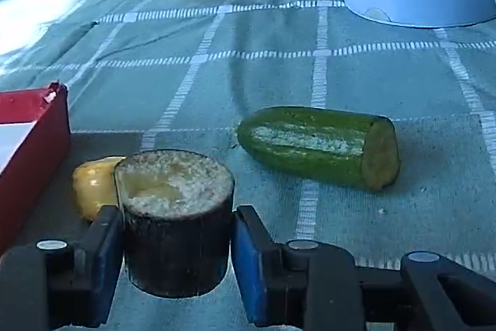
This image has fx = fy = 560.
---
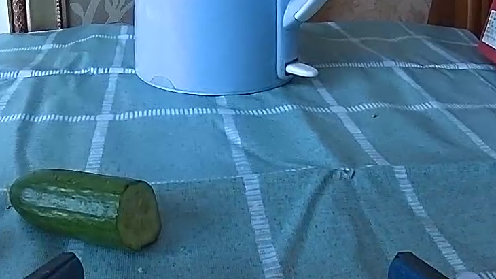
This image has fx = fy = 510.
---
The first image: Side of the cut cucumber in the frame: right.
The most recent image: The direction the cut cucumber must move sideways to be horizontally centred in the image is right.
